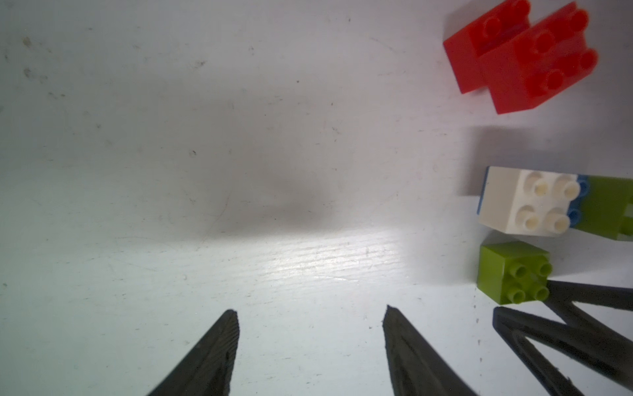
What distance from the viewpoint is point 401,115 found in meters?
0.14

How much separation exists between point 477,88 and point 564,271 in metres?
0.15

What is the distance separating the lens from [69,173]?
13.1 cm

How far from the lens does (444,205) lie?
14.8 cm

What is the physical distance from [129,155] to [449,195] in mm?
200

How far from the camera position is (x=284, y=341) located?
161 mm

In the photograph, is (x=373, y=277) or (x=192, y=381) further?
(x=373, y=277)

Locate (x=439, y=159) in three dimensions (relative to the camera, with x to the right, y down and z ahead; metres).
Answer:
(0.081, -0.021, 0.141)

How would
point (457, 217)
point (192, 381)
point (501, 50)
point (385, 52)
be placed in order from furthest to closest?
point (457, 217), point (385, 52), point (501, 50), point (192, 381)

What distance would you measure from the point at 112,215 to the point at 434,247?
0.691 ft

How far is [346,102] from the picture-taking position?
132mm

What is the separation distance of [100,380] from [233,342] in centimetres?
15.3

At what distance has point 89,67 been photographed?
12.2 cm

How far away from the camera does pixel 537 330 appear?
0.12 m

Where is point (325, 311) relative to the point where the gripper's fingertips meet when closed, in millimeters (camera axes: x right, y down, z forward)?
(9, 27, 63)

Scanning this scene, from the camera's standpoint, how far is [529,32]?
0.315 ft

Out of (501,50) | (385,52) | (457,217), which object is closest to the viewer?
(501,50)

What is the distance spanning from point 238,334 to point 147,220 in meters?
0.09

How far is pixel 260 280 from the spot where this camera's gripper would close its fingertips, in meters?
0.07

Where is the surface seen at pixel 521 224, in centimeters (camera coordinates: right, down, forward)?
(11.2, 1.5, 11.9)

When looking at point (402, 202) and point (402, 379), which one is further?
point (402, 202)

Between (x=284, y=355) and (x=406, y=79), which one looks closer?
(x=406, y=79)

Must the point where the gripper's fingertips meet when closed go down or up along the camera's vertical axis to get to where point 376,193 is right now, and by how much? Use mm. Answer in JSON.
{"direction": "up", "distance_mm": 52}

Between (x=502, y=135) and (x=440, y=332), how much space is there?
13.9 cm

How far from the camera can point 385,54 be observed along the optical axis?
12.8 centimetres

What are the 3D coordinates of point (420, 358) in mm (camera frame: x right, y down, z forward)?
(32, 46, 66)

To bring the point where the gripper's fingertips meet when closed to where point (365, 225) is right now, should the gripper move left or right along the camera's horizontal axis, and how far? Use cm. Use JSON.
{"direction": "right", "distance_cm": 3.5}
